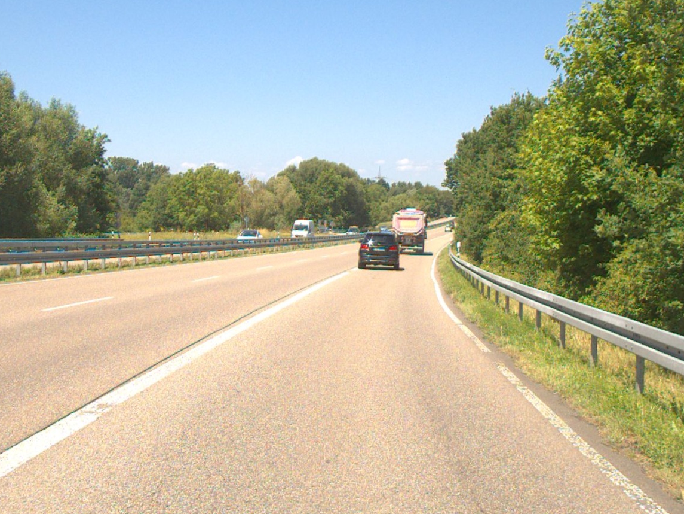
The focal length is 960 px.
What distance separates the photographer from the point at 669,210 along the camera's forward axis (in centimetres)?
1188

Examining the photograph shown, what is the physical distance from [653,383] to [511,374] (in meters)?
1.48

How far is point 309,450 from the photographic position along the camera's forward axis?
6.91 metres

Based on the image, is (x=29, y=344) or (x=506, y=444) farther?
(x=29, y=344)

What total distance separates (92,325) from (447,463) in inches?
362

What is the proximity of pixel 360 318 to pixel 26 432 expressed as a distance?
441 inches

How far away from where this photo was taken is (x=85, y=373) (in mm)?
9633

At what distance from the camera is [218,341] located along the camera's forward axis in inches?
508

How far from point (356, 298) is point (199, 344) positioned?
10988 mm

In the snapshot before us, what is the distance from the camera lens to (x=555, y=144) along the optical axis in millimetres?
19405

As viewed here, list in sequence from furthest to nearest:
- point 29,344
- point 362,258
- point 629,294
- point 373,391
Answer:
point 362,258
point 629,294
point 29,344
point 373,391

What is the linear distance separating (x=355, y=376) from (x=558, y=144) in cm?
1044

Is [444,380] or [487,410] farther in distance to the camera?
[444,380]

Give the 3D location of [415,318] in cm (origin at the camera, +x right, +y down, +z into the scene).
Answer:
(135, 108, 1809)

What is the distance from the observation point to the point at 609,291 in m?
17.0

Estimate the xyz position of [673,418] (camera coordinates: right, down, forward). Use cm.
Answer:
(261, 121, 786)

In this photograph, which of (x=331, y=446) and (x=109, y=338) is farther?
(x=109, y=338)

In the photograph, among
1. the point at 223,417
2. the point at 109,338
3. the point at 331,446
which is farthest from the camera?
the point at 109,338

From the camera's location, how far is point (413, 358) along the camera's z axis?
1204 cm

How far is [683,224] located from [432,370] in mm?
3266

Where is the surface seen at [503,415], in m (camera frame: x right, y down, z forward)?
(1.38, 1.29, 8.44)

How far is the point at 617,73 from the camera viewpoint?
60.5 ft

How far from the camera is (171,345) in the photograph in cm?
1233
